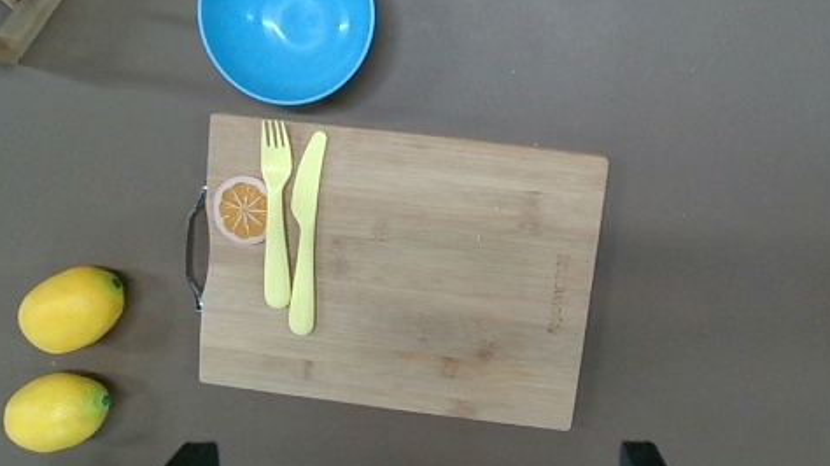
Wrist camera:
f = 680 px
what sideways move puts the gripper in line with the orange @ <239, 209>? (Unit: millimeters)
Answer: I'd say 180 millimeters to the left.
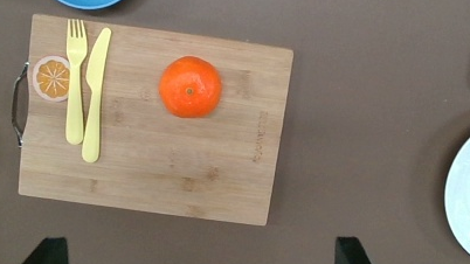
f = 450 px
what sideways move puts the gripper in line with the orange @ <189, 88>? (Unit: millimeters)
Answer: I'd say 38 millimeters to the left.
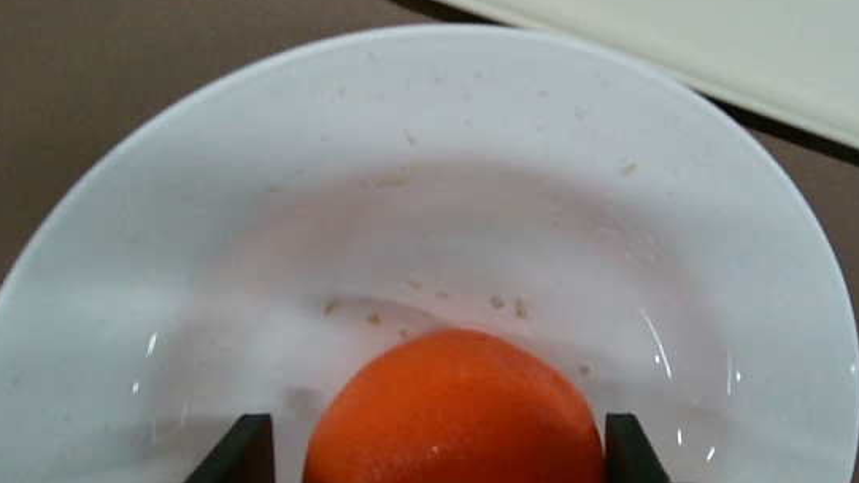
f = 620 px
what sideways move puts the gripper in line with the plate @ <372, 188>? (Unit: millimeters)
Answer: I'd say 17 millimeters to the left.
